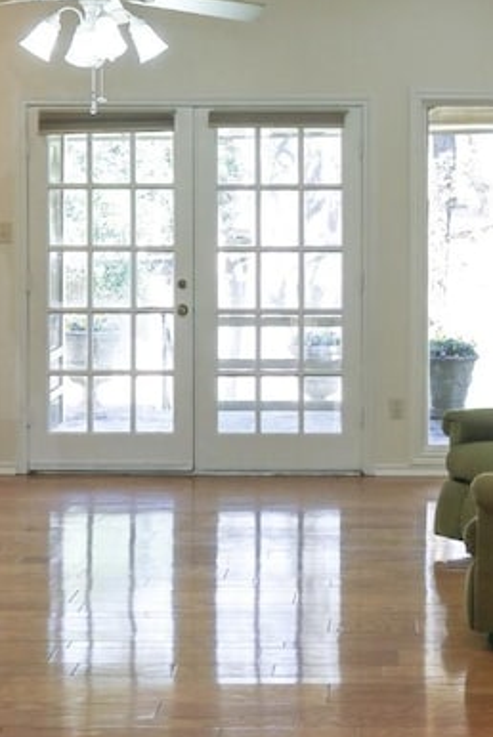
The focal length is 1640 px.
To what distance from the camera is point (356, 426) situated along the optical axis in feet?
32.4

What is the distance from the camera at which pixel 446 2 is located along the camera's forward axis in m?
9.73

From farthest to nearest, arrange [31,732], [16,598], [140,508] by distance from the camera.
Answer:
[140,508]
[16,598]
[31,732]

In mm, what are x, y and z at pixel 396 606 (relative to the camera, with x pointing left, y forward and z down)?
(-599, 6607, 952)

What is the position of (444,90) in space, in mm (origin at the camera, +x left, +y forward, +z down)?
(-1179, 9776, -1659)

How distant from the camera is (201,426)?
9.91m

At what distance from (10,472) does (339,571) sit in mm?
3260

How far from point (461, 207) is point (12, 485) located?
10.7ft

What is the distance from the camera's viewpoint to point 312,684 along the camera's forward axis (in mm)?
5551

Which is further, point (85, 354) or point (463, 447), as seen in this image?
point (85, 354)

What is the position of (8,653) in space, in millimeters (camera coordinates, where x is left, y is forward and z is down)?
(858, 5905, 1029)

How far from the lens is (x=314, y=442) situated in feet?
32.5

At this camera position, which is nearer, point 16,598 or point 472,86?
point 16,598

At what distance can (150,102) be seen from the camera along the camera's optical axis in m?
9.73

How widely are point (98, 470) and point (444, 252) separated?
2.53 meters

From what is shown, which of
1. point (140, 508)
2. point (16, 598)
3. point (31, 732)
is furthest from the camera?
point (140, 508)

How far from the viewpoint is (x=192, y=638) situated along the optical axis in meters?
6.15

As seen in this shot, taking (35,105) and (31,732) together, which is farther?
(35,105)

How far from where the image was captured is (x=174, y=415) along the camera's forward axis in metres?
9.91

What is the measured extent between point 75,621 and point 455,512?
192 centimetres

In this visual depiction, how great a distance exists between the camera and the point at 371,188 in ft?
32.1

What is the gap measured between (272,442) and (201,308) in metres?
0.91

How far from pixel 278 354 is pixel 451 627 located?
3800 millimetres
